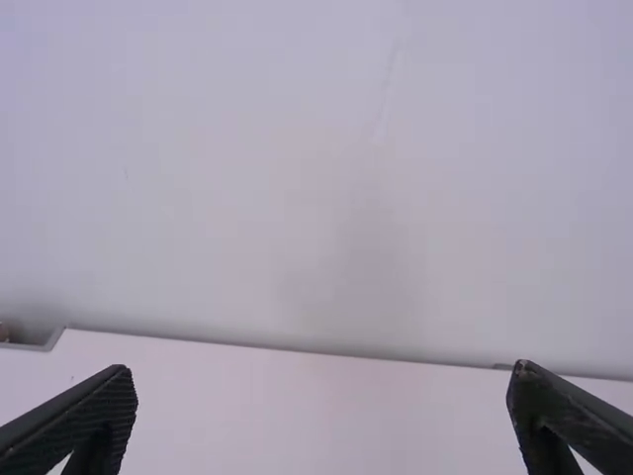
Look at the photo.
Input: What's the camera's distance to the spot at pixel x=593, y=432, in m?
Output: Somewhere near 0.066 m.
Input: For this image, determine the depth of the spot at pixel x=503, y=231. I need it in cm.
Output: The camera is 37.5 cm from the spot at pixel x=503, y=231.
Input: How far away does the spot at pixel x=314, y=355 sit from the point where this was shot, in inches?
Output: It's 18.1 in away.
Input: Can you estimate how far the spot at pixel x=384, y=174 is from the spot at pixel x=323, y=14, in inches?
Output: roughly 5.3 in
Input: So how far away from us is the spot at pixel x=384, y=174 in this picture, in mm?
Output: The camera is 339 mm from the spot at pixel x=384, y=174.
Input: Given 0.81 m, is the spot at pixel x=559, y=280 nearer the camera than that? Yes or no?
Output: yes
